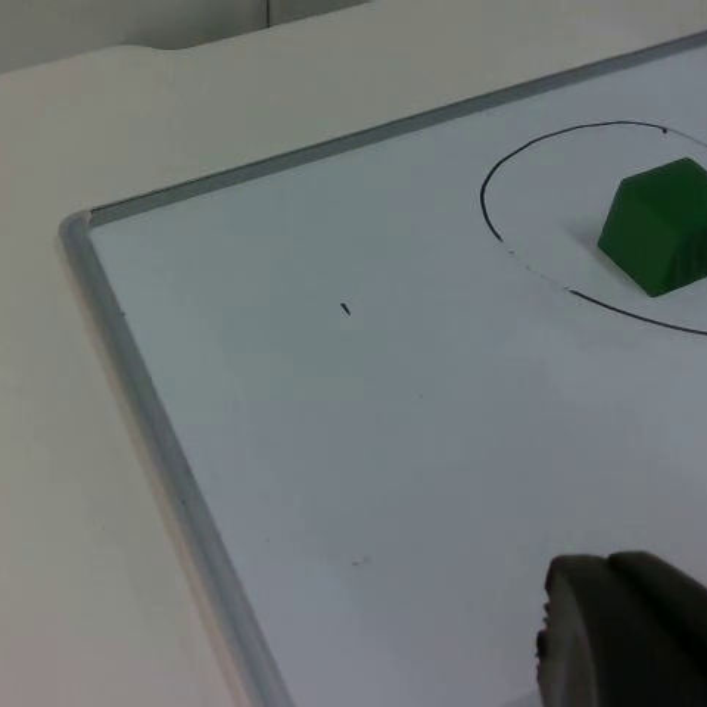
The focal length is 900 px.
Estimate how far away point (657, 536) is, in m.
0.42
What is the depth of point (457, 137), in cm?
62.5
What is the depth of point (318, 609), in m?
0.40
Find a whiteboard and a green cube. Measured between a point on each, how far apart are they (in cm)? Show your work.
Whiteboard: at (411, 396), depth ≈ 47.8 cm
Green cube: at (660, 231), depth ≈ 49.2 cm
Difference in the image plane ≈ 16.2 cm
Depth difference = 49.2 - 47.8 = 1.4 cm
Distance = √(difference in the image plane² + depth difference²) = √(16.2² + 1.4²) = 16.3 cm
